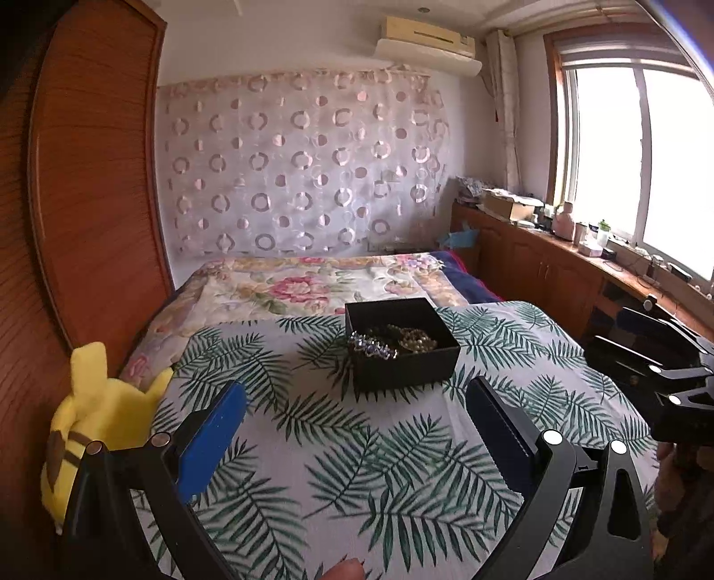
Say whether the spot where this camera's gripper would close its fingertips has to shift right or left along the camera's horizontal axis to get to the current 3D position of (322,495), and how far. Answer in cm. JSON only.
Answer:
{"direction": "left", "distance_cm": 3.1}

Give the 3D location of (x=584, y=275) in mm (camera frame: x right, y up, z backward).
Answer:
(1148, 142, -1027)

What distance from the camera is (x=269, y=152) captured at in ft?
5.67

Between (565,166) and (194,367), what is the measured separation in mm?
2351

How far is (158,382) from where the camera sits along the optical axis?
20.48 inches

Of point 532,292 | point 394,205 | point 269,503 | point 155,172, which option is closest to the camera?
point 269,503

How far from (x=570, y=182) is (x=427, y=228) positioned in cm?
130.2

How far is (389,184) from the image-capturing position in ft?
6.59

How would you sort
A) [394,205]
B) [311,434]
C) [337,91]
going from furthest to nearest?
1. [394,205]
2. [337,91]
3. [311,434]

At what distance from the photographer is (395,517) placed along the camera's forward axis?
0.19m

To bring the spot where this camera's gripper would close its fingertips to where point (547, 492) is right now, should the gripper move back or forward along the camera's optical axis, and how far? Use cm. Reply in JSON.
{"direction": "back", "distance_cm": 8.9}

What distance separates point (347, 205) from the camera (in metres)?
2.05

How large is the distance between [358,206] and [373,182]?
0.743 feet

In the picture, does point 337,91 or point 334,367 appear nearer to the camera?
point 334,367

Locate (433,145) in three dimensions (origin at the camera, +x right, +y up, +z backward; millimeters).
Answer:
(623, 1280, -1899)

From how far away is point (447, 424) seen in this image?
279 mm

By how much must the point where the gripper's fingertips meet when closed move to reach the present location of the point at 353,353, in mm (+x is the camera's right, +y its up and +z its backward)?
(-3, -28, -213)

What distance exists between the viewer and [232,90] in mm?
1419

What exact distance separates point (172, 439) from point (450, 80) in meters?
2.62

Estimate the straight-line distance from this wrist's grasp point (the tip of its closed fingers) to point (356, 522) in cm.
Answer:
16.6

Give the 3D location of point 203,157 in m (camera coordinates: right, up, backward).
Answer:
(-1.152, 1.101, -1.615)

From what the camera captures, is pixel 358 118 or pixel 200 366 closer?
pixel 200 366

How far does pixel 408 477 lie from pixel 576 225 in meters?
1.74

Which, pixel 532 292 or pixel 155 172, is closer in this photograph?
pixel 155 172

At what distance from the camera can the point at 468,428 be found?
0.27m

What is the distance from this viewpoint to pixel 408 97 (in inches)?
66.08

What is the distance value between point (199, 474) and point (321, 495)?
187mm
